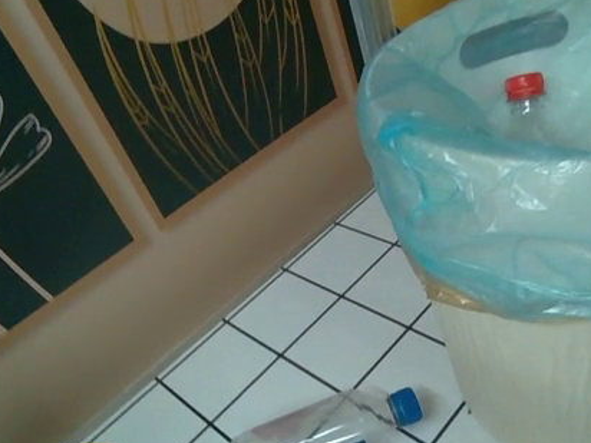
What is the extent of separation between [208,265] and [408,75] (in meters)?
0.439

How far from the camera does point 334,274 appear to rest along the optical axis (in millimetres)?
686

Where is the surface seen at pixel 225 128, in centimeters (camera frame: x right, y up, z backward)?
(-8.4, 11.3, -71.9)

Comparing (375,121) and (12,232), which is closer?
(375,121)

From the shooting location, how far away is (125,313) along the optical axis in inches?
26.96

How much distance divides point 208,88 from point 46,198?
0.220m

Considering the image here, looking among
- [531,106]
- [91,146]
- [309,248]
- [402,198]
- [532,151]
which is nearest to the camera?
[532,151]

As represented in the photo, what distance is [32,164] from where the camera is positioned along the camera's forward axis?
22.96 inches

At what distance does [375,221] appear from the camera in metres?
0.743

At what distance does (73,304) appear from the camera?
64.3cm

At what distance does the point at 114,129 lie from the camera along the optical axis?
0.629 m

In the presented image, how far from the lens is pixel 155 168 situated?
671 millimetres

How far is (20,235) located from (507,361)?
48.0 centimetres

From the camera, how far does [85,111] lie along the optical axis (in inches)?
23.85

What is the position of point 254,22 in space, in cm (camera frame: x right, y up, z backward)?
(-4.8, 24.0, -71.1)

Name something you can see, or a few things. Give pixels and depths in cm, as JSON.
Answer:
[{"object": "bin", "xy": [587, 370], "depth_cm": 31.3}]

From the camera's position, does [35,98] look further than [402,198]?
Yes

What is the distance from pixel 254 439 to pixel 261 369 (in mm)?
138
